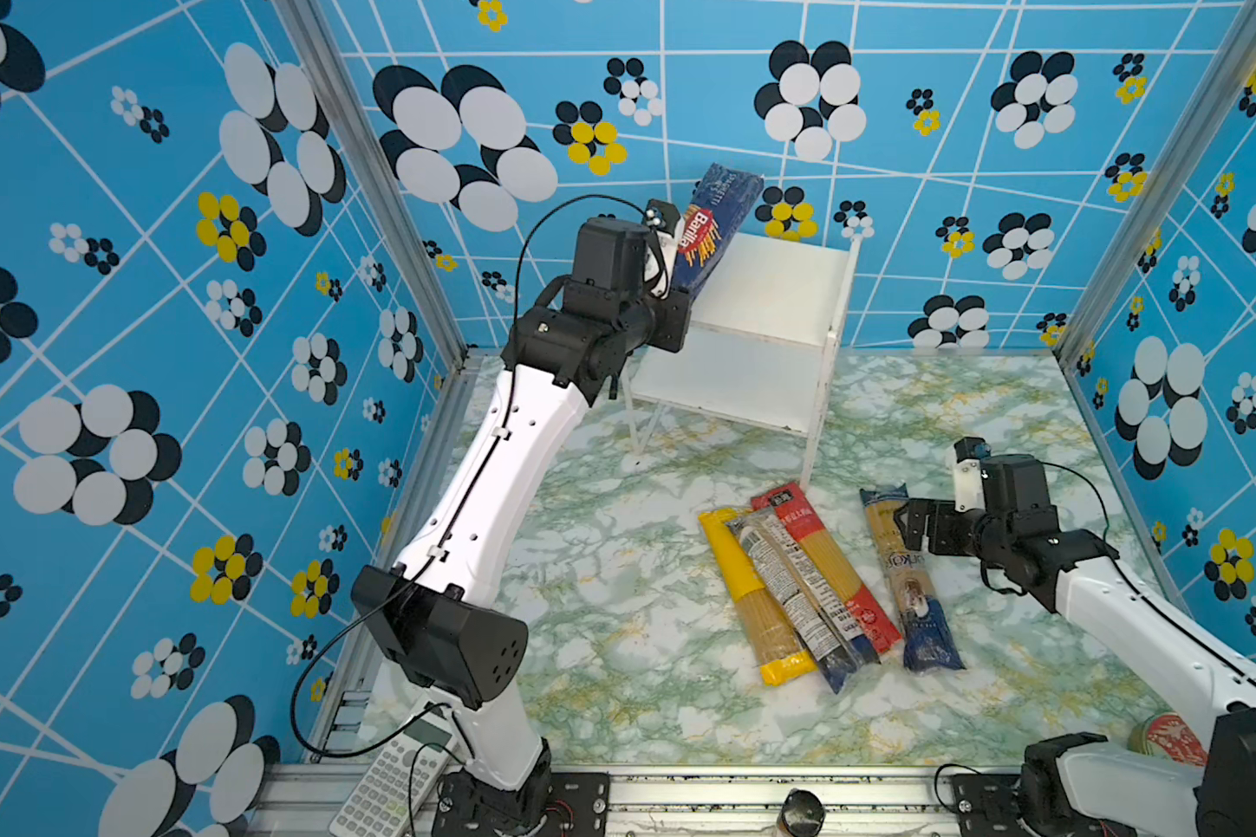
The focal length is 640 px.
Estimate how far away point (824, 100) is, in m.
0.910
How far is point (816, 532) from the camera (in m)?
0.955
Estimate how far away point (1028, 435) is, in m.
1.098
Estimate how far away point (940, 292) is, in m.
1.165
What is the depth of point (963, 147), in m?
0.959
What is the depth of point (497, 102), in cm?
90.0
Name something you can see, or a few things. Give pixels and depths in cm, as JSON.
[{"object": "red spaghetti bag", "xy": [785, 502], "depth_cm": 98.4}]
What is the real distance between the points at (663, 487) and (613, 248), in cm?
57.0
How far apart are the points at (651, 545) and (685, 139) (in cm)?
61.1
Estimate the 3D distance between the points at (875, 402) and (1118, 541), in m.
0.431
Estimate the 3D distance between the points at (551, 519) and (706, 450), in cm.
27.6
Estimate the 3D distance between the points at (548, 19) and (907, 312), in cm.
75.8
